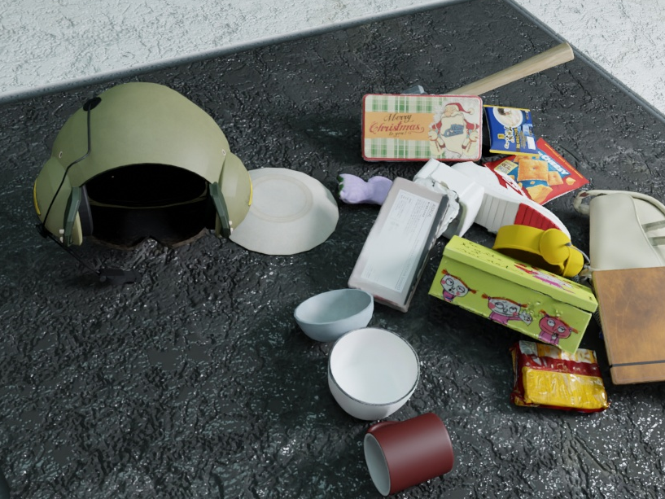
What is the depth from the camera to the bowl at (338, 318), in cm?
99.7
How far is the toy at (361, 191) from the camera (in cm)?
121.1
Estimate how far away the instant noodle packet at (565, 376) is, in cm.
102.2
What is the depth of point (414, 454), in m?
0.855
